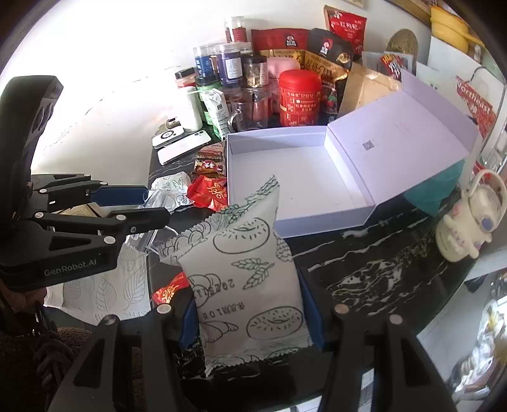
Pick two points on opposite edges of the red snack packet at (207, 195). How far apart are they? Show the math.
Physical size ≈ 5.1 cm
Endpoints: (206, 207), (209, 177)
Size in the image = √((209 - 206)² + (207 - 177)²) = 30 px
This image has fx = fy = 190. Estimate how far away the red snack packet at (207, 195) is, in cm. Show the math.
Distance from the camera = focal length · physical size / size in the image = 190 · 5.1 / 30 = 32.3 cm
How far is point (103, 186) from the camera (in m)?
0.13
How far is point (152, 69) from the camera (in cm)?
39.9
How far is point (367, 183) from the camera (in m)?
0.27
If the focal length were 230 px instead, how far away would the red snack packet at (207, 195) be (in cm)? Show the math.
Distance from the camera = focal length · physical size / size in the image = 230 · 5.1 / 30 = 39.1 cm
